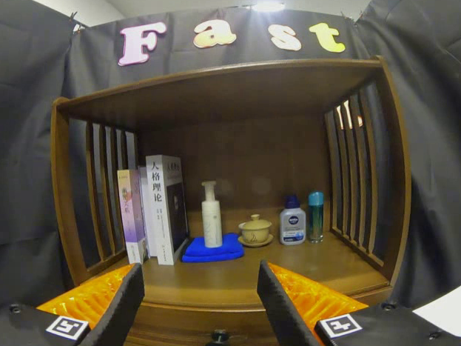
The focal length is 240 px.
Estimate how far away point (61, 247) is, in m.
0.850
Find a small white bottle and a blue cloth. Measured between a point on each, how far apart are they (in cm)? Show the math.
Small white bottle: at (209, 206), depth ≈ 55.2 cm
Blue cloth: at (200, 254), depth ≈ 48.9 cm
Offset across the image ≈ 11.3 cm
Depth offset = 55.2 - 48.9 = 6.3 cm
Distance = √(offset across the image² + depth offset²) = √(11.3² + 6.3²) = 12.9 cm
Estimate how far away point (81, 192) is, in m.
1.029
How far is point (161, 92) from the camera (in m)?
0.372
